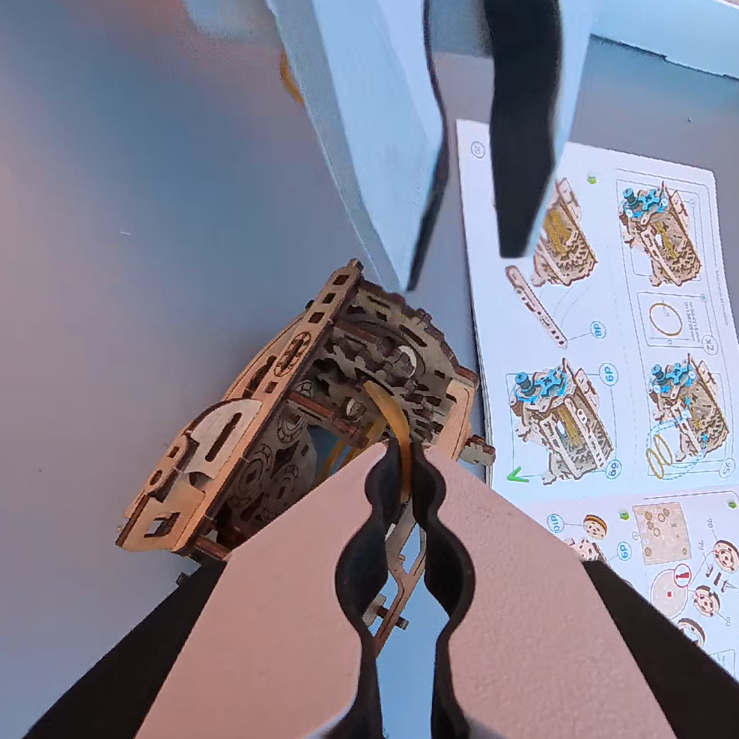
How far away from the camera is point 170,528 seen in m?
0.133

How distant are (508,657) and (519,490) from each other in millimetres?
166

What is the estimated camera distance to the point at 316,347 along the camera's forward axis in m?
0.150

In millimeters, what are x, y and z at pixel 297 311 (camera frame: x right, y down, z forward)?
(-24, -16, 223)

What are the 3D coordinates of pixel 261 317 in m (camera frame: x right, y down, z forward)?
(-0.036, -0.014, 0.218)

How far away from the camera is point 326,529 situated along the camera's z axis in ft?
0.326

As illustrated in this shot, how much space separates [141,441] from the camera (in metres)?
0.196

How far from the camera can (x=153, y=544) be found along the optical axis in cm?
12.6

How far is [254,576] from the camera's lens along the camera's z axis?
0.292ft

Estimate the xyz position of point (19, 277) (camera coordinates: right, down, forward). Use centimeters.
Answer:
(-10.2, -2.3, 19.7)

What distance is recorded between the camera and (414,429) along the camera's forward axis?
163mm

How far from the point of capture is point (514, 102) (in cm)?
13.3

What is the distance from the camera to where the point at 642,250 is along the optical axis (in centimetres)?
28.3
